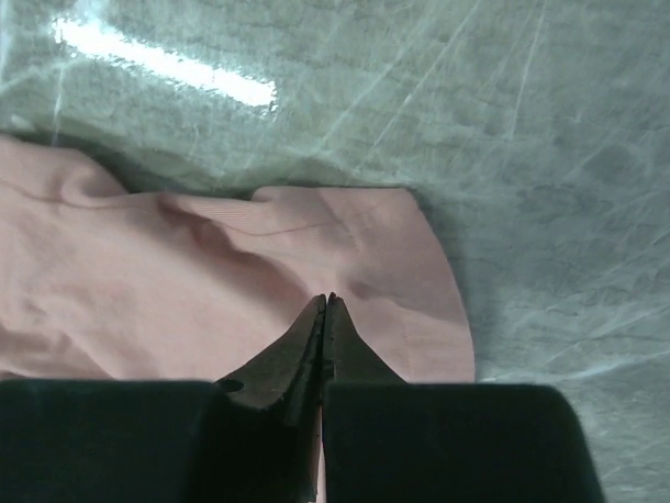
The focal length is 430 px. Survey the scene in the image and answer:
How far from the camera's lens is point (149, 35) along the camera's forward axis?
130 mm

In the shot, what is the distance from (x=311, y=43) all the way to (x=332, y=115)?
0.021m

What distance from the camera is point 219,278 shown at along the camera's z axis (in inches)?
6.95

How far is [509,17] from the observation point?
0.109 meters

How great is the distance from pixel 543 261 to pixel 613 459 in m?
0.134

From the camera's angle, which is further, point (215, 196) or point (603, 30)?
point (215, 196)

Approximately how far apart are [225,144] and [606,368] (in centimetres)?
17.4

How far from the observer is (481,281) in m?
0.161

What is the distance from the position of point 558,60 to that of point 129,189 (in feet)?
0.496

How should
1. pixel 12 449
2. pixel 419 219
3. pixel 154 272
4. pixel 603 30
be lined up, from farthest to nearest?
pixel 154 272 → pixel 419 219 → pixel 603 30 → pixel 12 449

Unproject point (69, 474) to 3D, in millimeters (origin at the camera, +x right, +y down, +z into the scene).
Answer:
(-19, 16, 30)

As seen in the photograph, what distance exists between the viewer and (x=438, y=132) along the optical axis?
5.13 inches

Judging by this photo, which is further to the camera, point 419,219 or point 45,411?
point 419,219

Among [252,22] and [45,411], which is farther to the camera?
[252,22]

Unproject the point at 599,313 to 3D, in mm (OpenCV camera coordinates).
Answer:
(99, 23, 159)

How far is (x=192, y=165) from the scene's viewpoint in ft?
0.506

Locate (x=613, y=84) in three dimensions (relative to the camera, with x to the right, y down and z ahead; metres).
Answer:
(0.075, -0.045, 0.113)

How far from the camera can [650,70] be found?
0.110 m

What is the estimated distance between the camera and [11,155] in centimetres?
16.3

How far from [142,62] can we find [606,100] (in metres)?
0.137

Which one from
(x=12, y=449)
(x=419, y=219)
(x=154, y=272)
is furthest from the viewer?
(x=154, y=272)

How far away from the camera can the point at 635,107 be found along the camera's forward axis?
11.6 cm

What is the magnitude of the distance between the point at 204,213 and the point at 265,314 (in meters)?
0.049
